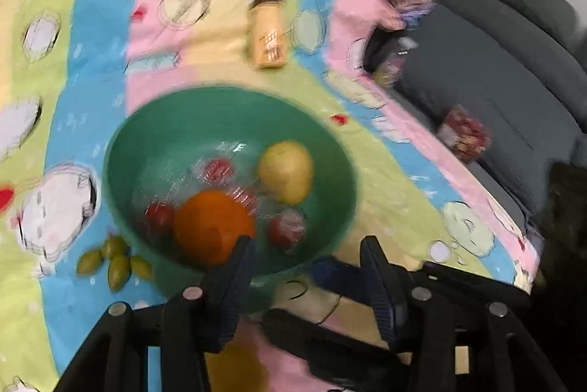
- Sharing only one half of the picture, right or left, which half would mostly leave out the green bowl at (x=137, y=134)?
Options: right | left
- right
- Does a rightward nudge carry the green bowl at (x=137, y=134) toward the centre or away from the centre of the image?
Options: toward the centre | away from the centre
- toward the centre
